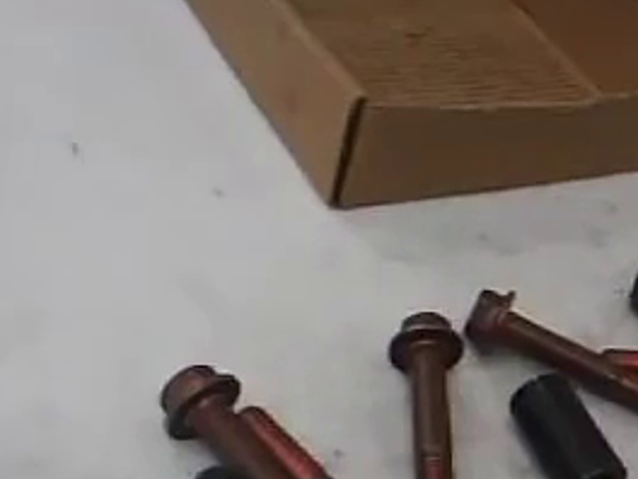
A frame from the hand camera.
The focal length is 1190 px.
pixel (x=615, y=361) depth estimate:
32.9 centimeters.
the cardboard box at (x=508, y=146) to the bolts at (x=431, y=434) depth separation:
9.6 centimeters.
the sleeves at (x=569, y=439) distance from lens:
28.9 centimeters.
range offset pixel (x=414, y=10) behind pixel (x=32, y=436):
20.4 centimeters.
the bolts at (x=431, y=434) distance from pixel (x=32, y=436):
9.2 centimeters.
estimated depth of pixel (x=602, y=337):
34.3 centimeters.
